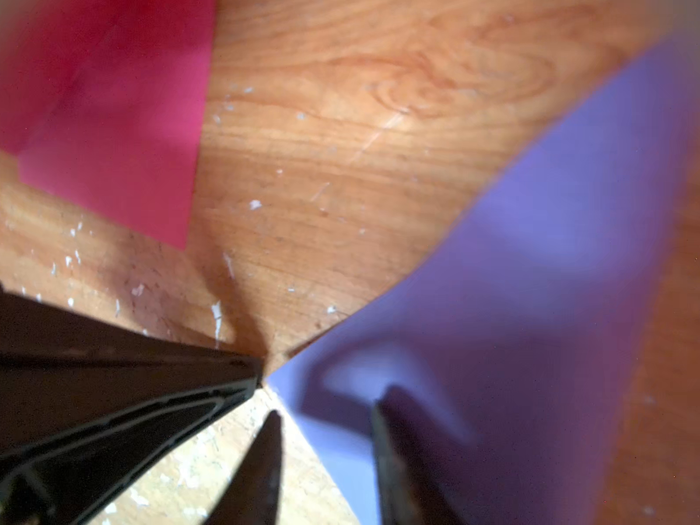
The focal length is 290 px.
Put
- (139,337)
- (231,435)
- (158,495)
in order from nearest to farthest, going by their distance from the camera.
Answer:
(139,337), (231,435), (158,495)

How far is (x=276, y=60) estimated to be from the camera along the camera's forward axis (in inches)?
4.03

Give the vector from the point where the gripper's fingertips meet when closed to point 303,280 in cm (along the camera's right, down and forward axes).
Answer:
(-1.1, -4.3, 1.0)

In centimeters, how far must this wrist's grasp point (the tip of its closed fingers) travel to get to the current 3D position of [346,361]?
1.9

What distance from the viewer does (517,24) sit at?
0.255 feet

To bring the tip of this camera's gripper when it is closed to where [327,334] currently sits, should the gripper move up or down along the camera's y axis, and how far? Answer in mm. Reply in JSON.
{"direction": "up", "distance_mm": 25}

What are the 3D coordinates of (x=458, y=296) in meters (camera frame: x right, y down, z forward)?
(0.031, 0.009, 0.088)

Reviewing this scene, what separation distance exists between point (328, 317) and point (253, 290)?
0.110 ft

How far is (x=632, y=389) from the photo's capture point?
0.251 feet

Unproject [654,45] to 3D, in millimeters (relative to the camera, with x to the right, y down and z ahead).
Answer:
(68, -45, 70)

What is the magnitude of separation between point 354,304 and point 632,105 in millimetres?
84

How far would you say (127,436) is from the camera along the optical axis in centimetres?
9.2

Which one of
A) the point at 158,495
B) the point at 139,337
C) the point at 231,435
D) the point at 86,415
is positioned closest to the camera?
the point at 86,415

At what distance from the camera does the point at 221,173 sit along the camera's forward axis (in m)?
0.12

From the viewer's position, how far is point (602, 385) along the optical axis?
0.257ft

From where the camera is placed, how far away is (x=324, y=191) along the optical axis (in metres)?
0.10

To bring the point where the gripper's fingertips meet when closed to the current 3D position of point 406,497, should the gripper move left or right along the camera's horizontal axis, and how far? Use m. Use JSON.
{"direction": "right", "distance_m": 0.018}

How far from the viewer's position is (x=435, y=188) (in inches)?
3.46

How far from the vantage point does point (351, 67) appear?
0.306 feet

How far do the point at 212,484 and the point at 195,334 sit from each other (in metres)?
0.07

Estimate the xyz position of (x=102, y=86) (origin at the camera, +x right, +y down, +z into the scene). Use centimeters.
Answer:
(-12.4, -8.2, 13.7)

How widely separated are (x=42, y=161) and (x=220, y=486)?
199 millimetres

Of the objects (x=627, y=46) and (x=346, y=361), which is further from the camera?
(x=346, y=361)

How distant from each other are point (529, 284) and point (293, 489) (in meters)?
0.11

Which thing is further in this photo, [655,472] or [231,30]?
[231,30]

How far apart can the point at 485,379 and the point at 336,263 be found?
55 mm
